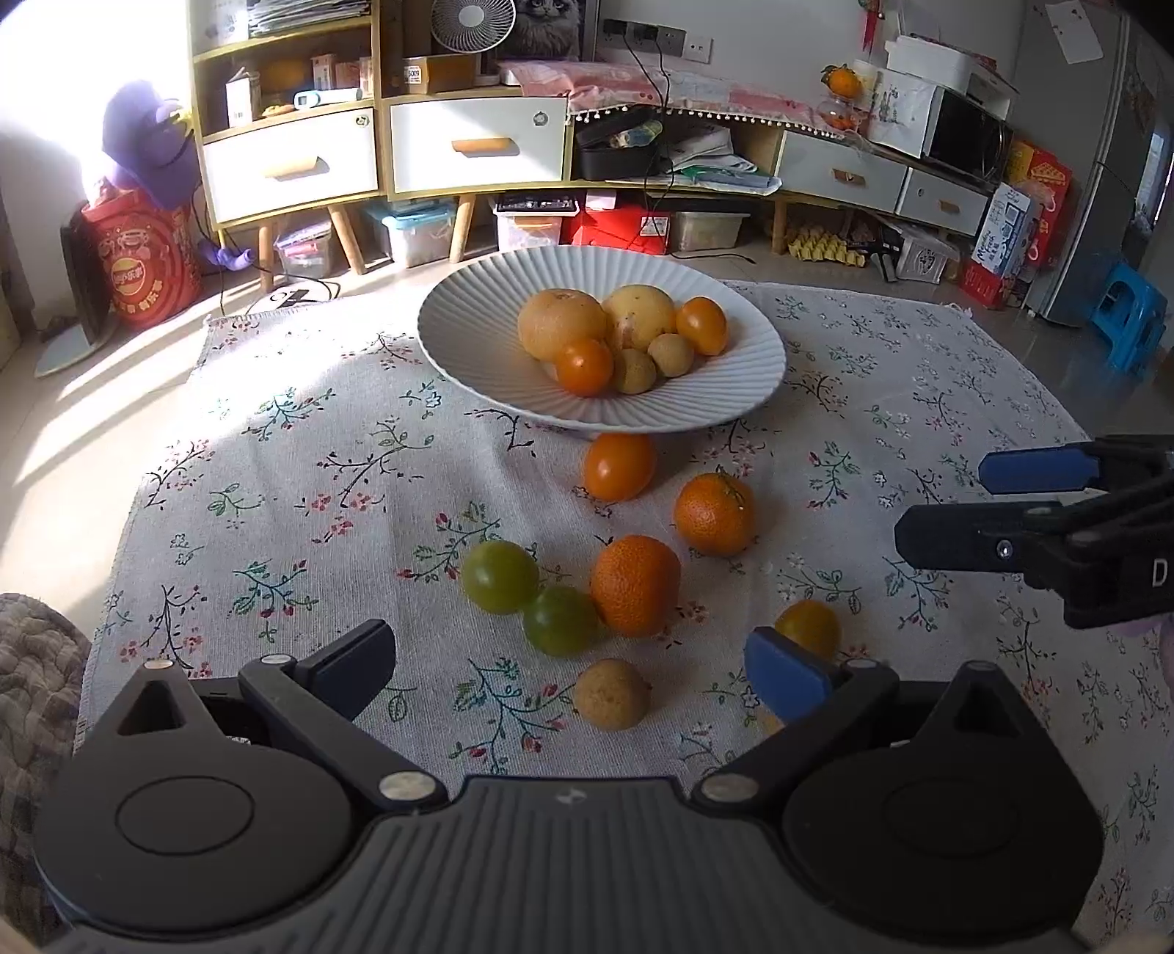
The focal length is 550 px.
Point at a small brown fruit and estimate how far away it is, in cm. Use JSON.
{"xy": [611, 693], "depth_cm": 17.2}
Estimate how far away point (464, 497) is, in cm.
24.6
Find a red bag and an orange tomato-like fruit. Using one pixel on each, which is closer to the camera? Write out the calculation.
Red bag: at (139, 256), depth ≈ 83.4 cm
Orange tomato-like fruit: at (618, 466), depth ≈ 24.3 cm
Comparison: 24.3 < 83.4
Answer: orange tomato-like fruit
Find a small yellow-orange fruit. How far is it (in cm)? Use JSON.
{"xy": [806, 627], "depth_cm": 18.9}
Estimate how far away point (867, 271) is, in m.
1.368
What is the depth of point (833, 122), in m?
1.087
